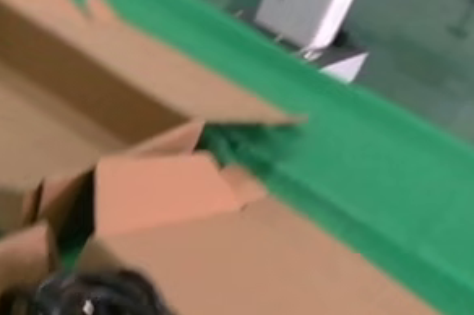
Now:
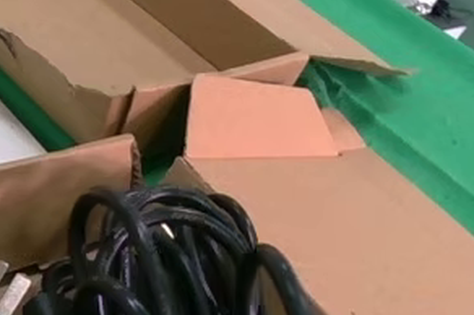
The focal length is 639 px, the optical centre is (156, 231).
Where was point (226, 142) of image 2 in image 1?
[134, 215]
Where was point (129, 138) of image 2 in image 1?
[43, 227]
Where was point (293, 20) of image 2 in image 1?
[191, 86]
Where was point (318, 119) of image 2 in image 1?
[218, 180]
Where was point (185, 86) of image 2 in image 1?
[90, 172]
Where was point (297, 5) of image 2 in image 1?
[195, 68]
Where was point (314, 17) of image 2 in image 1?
[211, 77]
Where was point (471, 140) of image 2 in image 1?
[365, 174]
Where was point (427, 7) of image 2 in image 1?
[329, 39]
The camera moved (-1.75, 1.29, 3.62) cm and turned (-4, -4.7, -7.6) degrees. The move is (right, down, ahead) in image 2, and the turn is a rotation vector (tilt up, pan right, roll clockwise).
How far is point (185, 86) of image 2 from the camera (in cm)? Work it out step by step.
In image 1: (90, 172)
Lens distortion: small
Without the rotation = (90, 172) rotated by (4, 4.7, 7.6) degrees = (154, 122)
Parallax in y = 122 - 86 = 36 px
Pixels from centre = 122 - 231 = -109 px
Depth = (focal length * move down - pixels from centre * move ahead) / parallax = (639 * 1.29 - (-109) * 3.62) / 36 = (824.31 - (-394.58)) / 36 = 1218.89 / 36 = 33.9 cm
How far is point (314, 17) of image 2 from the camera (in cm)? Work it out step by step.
In image 1: (211, 77)
Lens distortion: small
Without the rotation = (211, 77) rotated by (4, 4.7, 7.6) degrees = (289, 39)
Parallax in x = 289 - 314 = -25 px
Pixels from centre = 289 - 156 = 133 px
Depth = (focal length * move right - pixels from centre * move ahead) / parallax = (639 * (-1.75) - 133 * 3.62) / (-25) = (-1118.25 - 481.46) / (-25) = -1599.71 / (-25) = 64.0 cm
